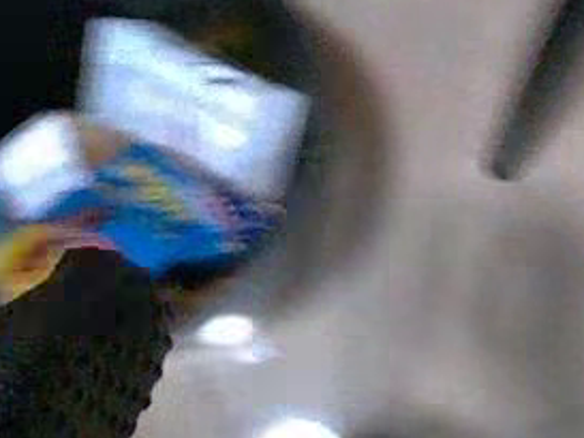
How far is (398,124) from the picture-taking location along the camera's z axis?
66.5 centimetres

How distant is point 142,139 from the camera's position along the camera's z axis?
1.709 feet

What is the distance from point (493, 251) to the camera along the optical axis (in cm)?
64.5

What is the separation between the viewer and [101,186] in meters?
0.495

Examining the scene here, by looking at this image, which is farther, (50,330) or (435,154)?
(435,154)

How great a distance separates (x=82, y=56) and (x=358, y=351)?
0.926 feet

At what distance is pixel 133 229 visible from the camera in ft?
1.601

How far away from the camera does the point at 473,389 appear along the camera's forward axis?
0.632 meters

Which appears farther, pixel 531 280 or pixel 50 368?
pixel 531 280

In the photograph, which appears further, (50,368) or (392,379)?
(392,379)

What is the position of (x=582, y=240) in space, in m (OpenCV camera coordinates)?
(0.220, 0.017, 0.639)

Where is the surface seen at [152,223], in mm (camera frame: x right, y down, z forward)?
(-76, 3, 489)

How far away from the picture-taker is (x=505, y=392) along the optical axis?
629 mm

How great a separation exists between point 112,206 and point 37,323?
0.415 m

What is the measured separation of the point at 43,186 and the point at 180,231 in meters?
0.082

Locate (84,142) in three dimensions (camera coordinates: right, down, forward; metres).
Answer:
(-0.118, -0.044, 0.513)

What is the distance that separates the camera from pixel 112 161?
0.506m

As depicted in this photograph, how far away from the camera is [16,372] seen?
75 mm

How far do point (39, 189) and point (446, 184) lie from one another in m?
0.299

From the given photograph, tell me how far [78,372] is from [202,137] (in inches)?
17.64
